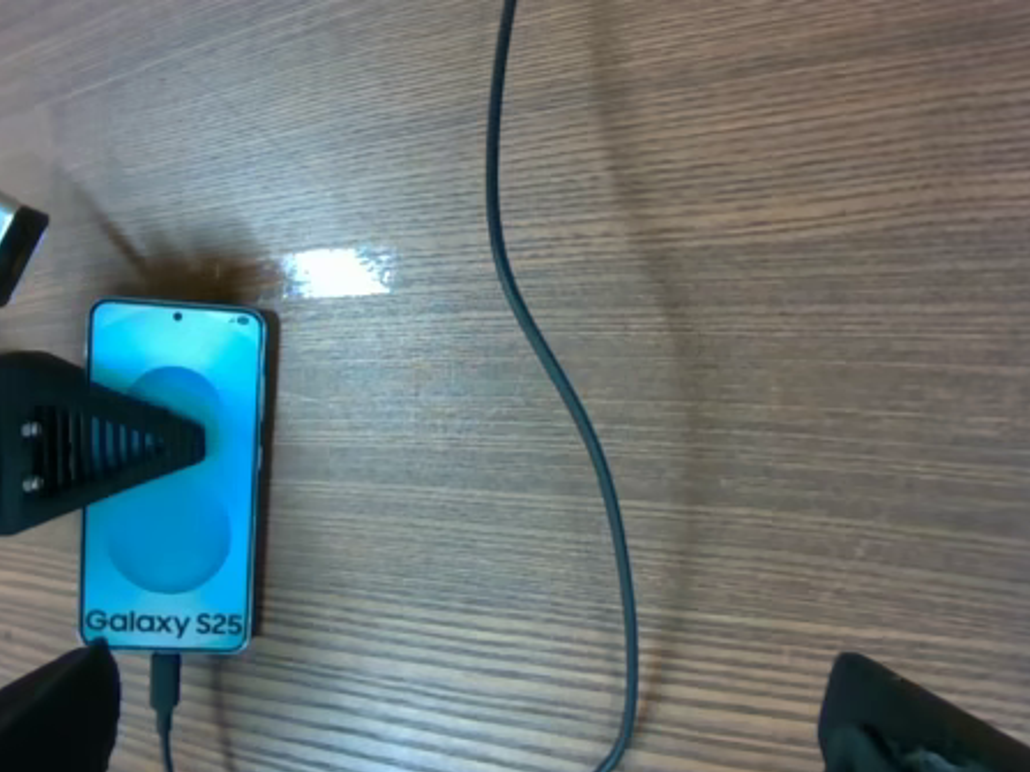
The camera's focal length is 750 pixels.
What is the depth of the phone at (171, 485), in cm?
30.0
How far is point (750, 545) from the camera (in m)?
0.235
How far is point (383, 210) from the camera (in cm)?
28.7
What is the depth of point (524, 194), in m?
0.263
